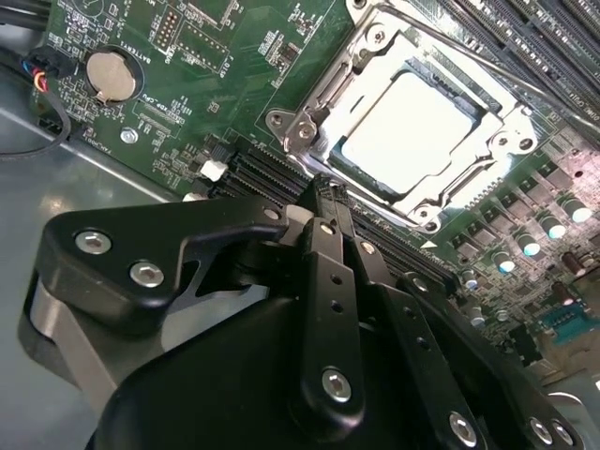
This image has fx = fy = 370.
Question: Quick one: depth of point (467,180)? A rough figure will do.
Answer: 17 centimeters

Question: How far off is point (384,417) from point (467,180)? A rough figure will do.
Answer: 13 centimeters

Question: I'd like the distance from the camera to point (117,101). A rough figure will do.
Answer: 16 centimeters

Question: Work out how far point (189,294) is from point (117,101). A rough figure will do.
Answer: 11 centimeters

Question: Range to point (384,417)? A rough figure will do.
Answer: 7 centimeters

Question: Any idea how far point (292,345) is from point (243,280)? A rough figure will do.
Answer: 4 centimeters

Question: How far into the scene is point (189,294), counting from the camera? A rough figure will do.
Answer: 9 centimeters

